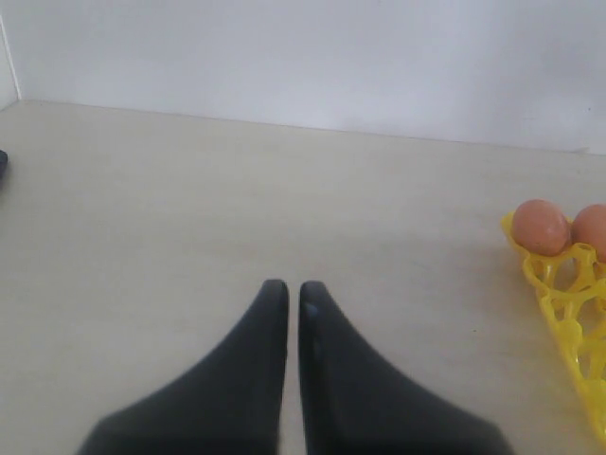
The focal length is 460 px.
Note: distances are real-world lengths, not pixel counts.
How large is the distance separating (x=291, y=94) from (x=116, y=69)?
25.3cm

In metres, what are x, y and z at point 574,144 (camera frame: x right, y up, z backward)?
(0.378, 0.086, -0.652)

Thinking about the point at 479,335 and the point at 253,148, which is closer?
the point at 479,335

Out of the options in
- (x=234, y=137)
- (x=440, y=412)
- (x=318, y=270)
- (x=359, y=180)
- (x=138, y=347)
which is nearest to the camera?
(x=440, y=412)

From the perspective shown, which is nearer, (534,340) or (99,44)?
(534,340)

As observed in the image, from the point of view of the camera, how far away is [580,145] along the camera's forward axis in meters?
0.652

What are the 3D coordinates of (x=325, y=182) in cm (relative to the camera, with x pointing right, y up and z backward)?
(2.8, 2.8, -55.2)

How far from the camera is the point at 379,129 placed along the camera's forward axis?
0.672 meters

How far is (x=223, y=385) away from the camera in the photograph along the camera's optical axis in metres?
0.069

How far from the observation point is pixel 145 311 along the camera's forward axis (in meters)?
0.368

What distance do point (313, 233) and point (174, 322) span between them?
0.163m

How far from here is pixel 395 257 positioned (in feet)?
1.433

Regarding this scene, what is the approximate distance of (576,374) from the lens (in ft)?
1.063

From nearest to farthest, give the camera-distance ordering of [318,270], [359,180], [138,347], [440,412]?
1. [440,412]
2. [138,347]
3. [318,270]
4. [359,180]

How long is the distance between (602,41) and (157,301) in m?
0.593

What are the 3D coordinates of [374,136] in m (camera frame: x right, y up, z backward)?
(0.105, 0.101, -0.670)

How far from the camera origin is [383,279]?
41.2 centimetres

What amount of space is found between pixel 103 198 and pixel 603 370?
468 mm

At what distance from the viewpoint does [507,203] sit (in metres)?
0.532

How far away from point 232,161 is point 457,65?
319 millimetres

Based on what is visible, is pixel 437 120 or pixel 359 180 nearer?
pixel 359 180

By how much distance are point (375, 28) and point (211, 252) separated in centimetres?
36.2

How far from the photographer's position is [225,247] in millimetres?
439
